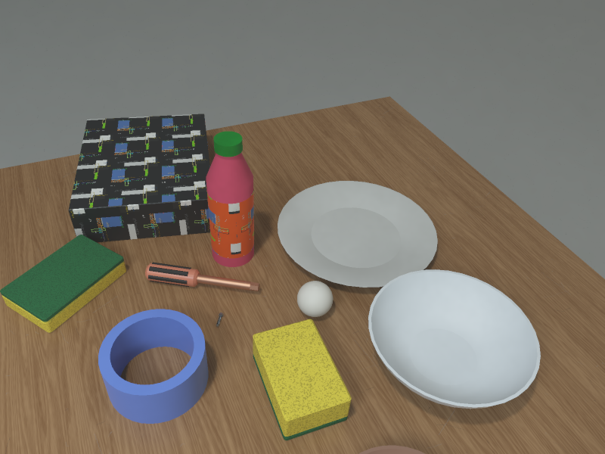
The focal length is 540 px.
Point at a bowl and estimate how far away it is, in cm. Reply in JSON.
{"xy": [454, 339], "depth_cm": 58.2}
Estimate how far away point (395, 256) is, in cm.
67.5
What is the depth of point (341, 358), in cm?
56.1
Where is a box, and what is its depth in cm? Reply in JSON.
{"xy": [141, 178], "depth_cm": 68.4}
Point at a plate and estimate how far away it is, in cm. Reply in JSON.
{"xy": [356, 233], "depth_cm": 70.4}
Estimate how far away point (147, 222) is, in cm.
66.6
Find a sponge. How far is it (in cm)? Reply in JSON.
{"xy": [300, 379], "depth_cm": 49.6}
